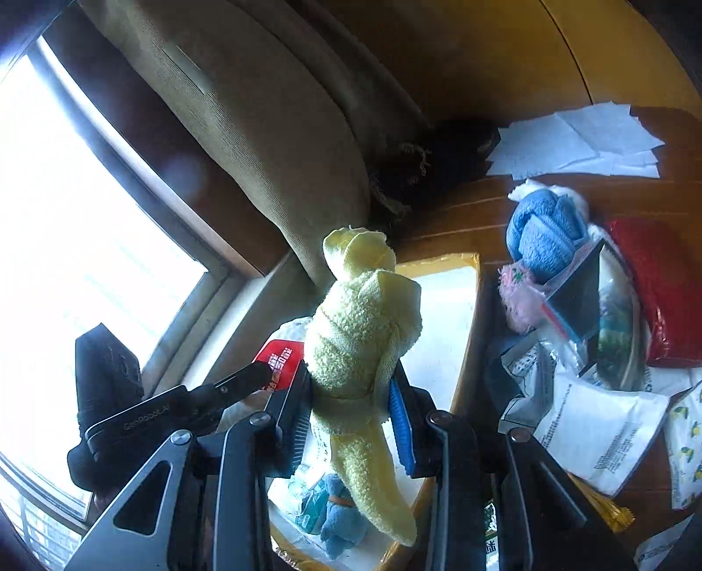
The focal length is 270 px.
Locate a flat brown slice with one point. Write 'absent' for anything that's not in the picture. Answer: absent
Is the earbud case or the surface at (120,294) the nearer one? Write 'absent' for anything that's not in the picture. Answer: absent
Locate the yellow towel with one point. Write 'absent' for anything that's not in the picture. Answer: (364,325)
